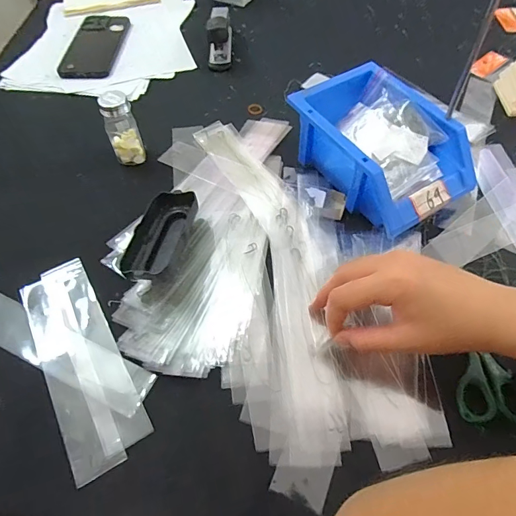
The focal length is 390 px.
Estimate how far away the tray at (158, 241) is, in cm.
39.1
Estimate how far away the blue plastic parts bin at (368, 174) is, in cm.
43.3
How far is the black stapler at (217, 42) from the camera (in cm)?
59.3
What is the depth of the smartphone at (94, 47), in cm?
61.4
